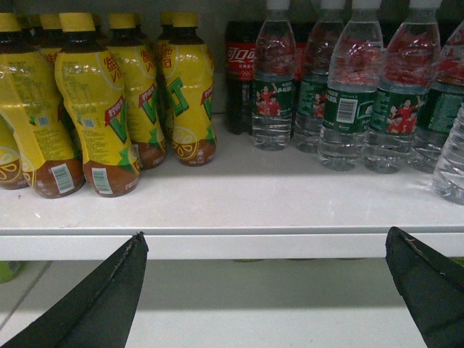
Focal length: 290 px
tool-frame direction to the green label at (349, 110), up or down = down
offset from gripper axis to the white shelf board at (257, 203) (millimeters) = 16 right, then 137 down
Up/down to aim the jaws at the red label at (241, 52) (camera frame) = up
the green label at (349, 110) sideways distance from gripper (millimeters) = 137 right
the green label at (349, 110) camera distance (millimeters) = 377
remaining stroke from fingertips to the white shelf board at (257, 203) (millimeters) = 220
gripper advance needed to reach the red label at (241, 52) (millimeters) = 427
